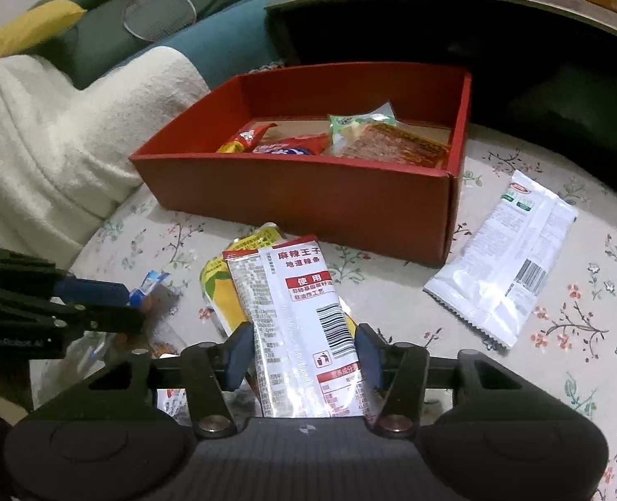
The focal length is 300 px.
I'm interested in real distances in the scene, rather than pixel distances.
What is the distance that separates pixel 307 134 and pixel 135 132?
7.82 inches

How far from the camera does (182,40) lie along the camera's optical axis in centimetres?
31.2

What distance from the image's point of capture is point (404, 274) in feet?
0.60

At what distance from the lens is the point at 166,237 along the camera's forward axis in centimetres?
27.6

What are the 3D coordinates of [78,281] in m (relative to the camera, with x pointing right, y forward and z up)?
(-0.168, 0.179, -0.021)

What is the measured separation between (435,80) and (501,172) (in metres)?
0.11

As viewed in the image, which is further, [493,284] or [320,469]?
[493,284]

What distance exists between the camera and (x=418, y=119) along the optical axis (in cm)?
28.8

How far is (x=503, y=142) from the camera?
238 millimetres

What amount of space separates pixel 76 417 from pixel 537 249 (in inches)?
8.89

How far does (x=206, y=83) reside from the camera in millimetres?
329

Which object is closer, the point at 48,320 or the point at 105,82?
the point at 48,320

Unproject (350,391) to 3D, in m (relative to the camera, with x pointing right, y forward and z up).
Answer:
(0.018, 0.119, -0.059)

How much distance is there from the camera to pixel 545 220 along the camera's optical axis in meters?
0.17

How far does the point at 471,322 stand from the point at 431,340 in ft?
0.08

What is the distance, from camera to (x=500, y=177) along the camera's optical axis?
0.700 ft

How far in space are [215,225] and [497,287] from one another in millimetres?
223

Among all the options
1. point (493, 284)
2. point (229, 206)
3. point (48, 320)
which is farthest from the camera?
point (229, 206)

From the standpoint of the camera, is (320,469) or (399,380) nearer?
(320,469)

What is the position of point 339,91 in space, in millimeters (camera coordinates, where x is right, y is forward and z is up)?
(34, 307, 175)

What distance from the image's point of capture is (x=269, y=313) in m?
0.15

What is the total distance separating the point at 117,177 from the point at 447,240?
339 mm

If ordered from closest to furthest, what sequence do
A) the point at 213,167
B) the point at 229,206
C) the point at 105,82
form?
the point at 213,167
the point at 229,206
the point at 105,82
